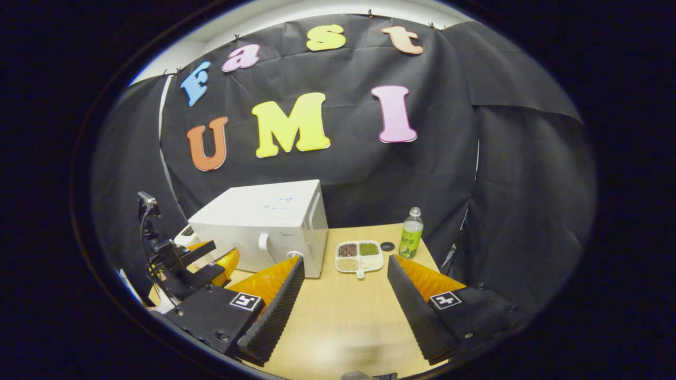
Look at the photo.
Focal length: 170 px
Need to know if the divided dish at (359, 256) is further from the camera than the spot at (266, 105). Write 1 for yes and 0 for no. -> 0
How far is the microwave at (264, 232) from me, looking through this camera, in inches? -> 14.6 in
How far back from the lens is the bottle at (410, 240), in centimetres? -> 43.6 cm
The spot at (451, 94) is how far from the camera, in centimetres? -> 54.3 cm
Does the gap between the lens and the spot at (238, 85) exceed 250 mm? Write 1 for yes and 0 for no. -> 1
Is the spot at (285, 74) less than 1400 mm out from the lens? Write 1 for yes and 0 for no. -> 1
